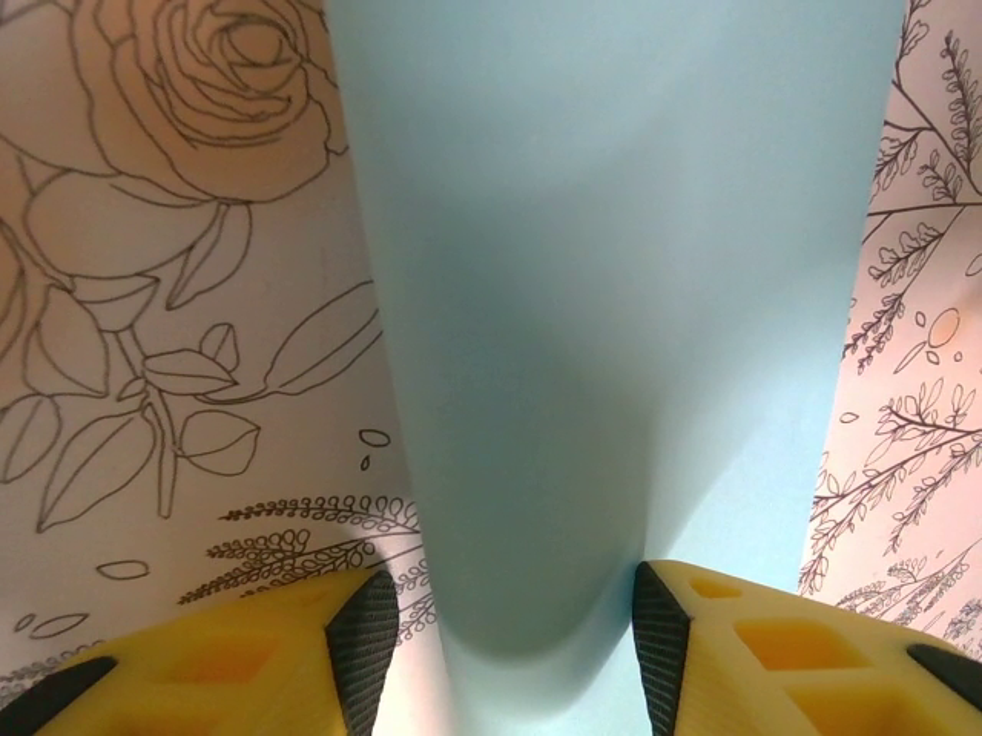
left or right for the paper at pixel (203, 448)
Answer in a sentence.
Relative to the gripper, the paper at pixel (203, 448) is on the left.
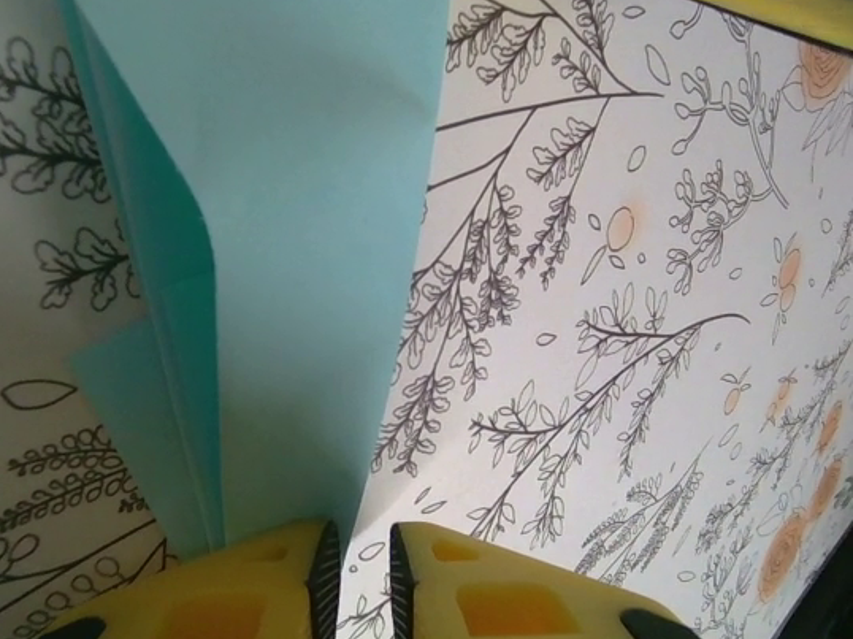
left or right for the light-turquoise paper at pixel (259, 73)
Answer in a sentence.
Relative to the gripper, the light-turquoise paper at pixel (259, 73) is on the left.
